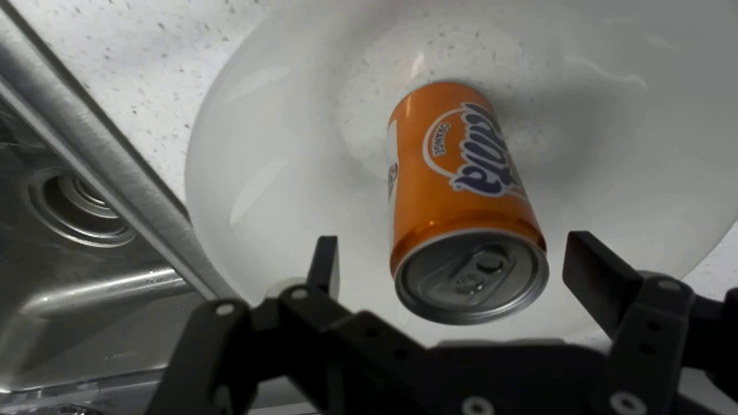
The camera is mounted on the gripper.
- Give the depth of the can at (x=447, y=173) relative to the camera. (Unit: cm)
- 15.4 centimetres
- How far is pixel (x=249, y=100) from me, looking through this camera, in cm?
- 16.9 centimetres
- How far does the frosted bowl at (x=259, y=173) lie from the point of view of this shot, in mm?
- 201 millimetres
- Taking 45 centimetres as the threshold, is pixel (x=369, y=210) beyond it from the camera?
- no
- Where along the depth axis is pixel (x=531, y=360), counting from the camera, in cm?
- 9.1 centimetres
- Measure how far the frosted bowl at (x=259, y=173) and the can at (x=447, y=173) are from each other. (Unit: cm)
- 9.4 centimetres
